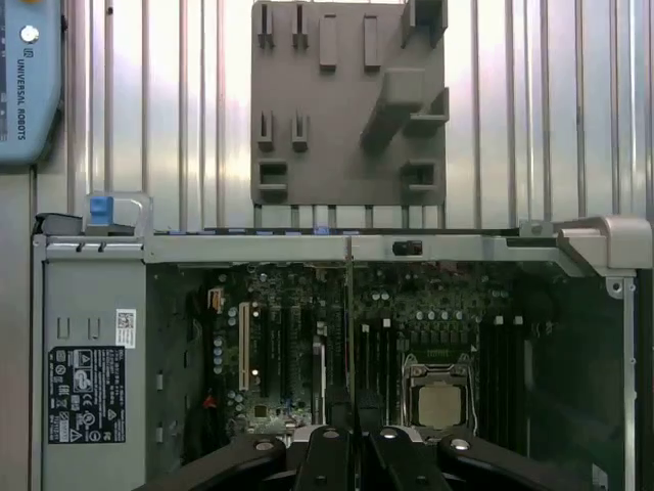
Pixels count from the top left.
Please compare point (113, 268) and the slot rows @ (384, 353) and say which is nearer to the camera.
Point (113, 268)

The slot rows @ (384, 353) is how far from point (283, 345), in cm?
10.4 centimetres

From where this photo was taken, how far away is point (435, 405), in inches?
16.2 inches

